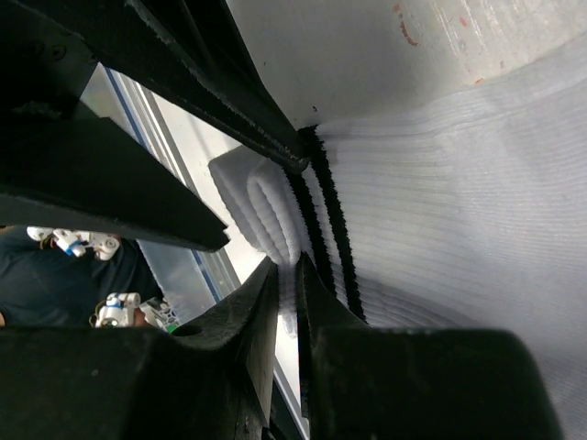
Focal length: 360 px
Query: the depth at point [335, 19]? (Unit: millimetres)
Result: 100 mm
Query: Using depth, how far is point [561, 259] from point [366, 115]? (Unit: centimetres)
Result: 6.1 cm
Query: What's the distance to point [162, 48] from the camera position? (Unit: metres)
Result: 0.077 m
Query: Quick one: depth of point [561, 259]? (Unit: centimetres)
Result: 7.6 cm
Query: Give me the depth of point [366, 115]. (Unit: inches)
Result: 4.1 in
